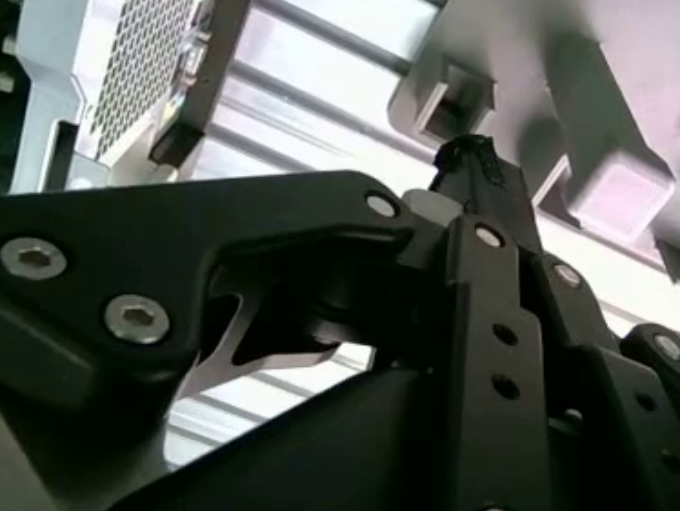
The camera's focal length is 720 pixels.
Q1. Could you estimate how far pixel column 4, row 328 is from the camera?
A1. about 3.0 inches

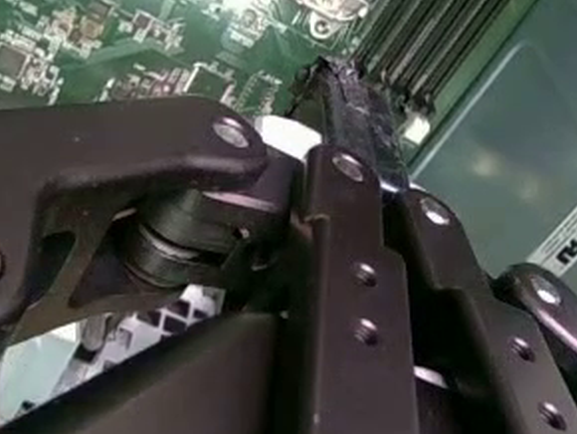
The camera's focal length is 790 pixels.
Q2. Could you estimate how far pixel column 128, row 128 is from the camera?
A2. about 4.1 inches

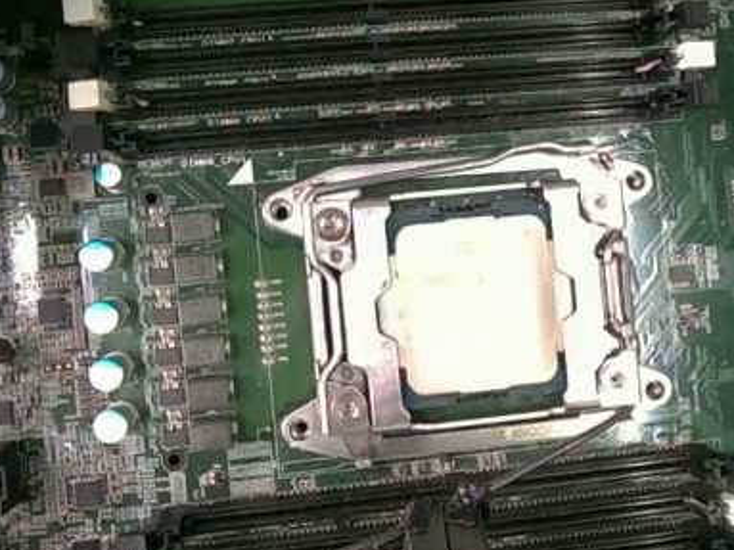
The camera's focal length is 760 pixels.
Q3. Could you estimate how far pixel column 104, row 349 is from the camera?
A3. about 7.7 inches

